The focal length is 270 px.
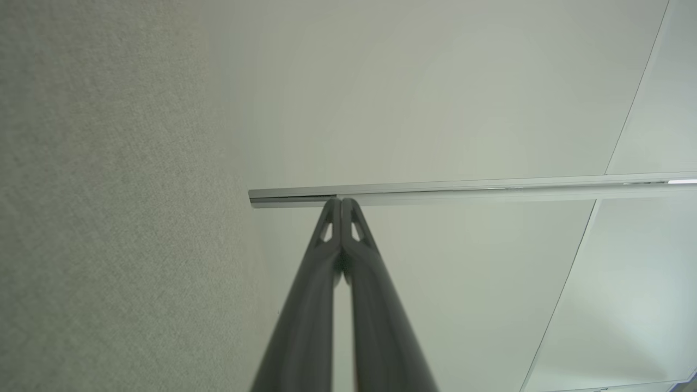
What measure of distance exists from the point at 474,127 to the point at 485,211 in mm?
236

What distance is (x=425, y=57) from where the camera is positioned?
586 mm

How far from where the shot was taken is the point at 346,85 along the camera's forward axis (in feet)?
2.00

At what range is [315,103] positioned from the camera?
2.057 feet

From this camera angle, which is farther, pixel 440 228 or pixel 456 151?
pixel 440 228

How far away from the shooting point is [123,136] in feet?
0.57

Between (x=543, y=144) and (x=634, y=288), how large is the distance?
0.62 meters

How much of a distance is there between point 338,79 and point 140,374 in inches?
23.04

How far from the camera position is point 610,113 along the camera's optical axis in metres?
0.61

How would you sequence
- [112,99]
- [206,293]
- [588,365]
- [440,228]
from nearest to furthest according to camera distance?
[112,99] → [206,293] → [440,228] → [588,365]

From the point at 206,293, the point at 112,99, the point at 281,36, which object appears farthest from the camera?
the point at 281,36

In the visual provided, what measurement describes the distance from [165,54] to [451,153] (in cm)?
61.8

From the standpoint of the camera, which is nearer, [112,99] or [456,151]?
[112,99]

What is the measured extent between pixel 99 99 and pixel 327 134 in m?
0.52

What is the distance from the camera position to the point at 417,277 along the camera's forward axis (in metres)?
0.83

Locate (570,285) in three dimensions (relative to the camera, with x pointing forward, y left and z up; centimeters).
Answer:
(80.6, -68.9, -29.9)

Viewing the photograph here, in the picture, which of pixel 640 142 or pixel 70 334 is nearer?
pixel 70 334

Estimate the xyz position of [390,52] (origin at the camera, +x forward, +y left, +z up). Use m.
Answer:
(0.581, -0.089, 0.301)

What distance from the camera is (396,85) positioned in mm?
610

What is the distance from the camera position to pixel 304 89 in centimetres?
61.4

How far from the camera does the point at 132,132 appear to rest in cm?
18.3

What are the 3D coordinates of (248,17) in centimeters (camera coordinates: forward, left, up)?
(55.3, 21.5, 36.5)

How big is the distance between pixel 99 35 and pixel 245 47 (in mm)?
475
